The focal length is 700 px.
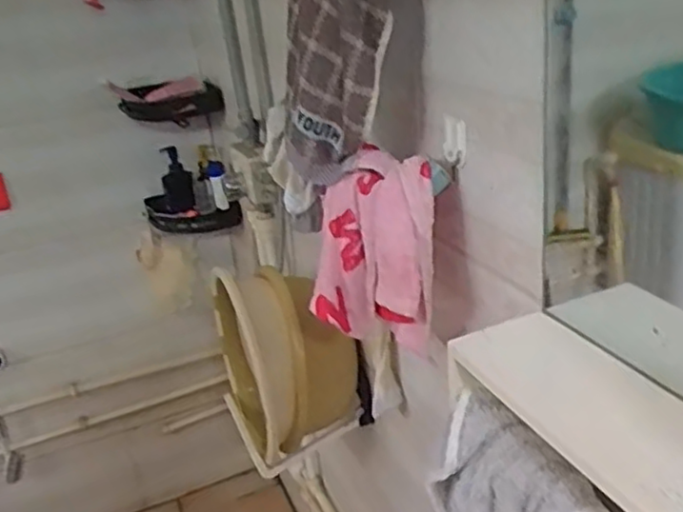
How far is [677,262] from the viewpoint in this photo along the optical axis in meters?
2.243

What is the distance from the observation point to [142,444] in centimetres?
204.0

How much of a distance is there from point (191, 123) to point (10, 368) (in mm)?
768

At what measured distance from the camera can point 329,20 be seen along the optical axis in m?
0.690

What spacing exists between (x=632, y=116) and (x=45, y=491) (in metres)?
2.015

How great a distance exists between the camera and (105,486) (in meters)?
2.039

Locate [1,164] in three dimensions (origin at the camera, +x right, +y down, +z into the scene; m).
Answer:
(-0.771, -0.209, 1.633)

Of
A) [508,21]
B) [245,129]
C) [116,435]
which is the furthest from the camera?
[116,435]

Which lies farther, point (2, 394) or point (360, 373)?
point (2, 394)

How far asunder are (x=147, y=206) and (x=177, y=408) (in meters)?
0.648

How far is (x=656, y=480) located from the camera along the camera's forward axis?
400 mm

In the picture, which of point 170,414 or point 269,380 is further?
point 170,414

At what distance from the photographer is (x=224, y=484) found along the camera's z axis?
2155 mm

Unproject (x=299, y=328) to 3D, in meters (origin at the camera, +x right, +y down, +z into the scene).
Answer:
(-0.065, 0.114, 1.095)

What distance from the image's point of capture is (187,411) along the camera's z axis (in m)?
2.056

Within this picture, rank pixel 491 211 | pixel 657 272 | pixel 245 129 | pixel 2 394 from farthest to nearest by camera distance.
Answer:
1. pixel 657 272
2. pixel 2 394
3. pixel 245 129
4. pixel 491 211

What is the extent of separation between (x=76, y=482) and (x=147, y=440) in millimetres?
221

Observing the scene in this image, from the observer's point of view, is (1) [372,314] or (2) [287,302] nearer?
(1) [372,314]

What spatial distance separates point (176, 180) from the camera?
5.637 feet

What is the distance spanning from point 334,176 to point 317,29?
154 mm

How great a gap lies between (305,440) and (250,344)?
0.180 meters

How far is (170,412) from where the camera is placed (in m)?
2.030

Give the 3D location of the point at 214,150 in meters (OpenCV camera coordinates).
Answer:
(-0.316, -0.263, 1.769)
